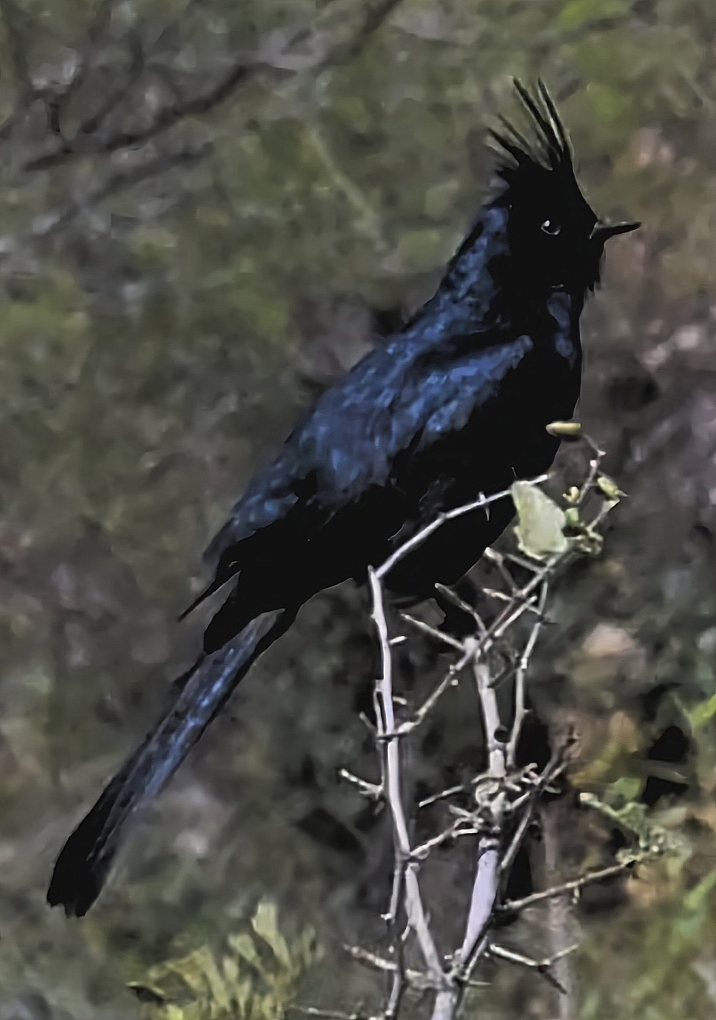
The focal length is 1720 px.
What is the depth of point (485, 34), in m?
0.399
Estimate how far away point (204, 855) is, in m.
0.368
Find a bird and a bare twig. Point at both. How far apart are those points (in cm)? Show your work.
Bird: at (396, 453), depth ≈ 37.1 cm
Bare twig: at (567, 886), depth ≈ 34.2 cm
Gap in the image plane ≈ 9.3 cm
Depth gap = 37.1 - 34.2 = 2.9 cm
Total distance = sqrt(gap in the image plane^2 + depth gap^2) = sqrt(9.3^2 + 2.9^2) = 9.7 cm
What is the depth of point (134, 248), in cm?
39.6
